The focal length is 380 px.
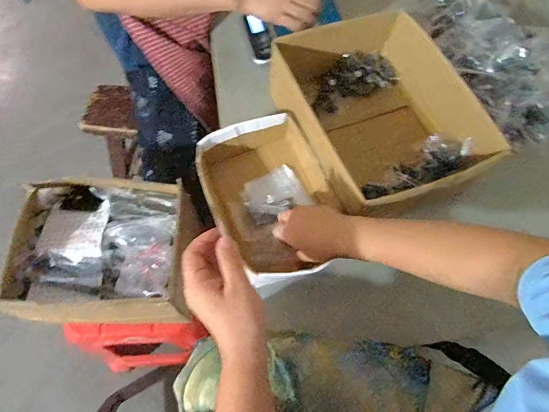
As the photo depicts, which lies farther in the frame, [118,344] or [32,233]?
[118,344]

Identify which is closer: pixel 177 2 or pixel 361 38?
pixel 177 2

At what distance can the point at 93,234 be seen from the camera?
2.454 feet

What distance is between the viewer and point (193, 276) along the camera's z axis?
35.4 cm

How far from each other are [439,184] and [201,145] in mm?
357

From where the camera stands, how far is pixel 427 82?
0.666 meters

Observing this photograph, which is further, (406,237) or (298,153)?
(298,153)

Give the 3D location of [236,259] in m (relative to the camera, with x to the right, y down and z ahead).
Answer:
(-0.036, 0.052, 0.366)

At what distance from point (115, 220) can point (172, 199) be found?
0.383ft

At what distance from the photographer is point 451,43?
0.714 m

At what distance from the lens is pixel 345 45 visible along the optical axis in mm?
713

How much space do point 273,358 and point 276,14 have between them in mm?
538

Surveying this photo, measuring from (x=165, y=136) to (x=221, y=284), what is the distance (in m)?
0.644

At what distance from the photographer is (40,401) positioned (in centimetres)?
179.9

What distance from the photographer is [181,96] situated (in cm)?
85.0

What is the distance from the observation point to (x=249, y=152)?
2.180 feet

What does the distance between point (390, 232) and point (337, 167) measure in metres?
0.121

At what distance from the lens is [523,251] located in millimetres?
391

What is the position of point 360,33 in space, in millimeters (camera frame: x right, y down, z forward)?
(160, -320, 705)

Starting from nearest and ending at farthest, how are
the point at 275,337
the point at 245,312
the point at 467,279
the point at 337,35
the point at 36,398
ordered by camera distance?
the point at 245,312 < the point at 467,279 < the point at 275,337 < the point at 337,35 < the point at 36,398

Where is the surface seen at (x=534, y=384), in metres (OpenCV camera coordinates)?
(0.193, 0.133, 0.282)

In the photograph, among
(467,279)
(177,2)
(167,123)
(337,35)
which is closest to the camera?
(467,279)

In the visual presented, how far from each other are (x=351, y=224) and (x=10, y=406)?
198.9 cm
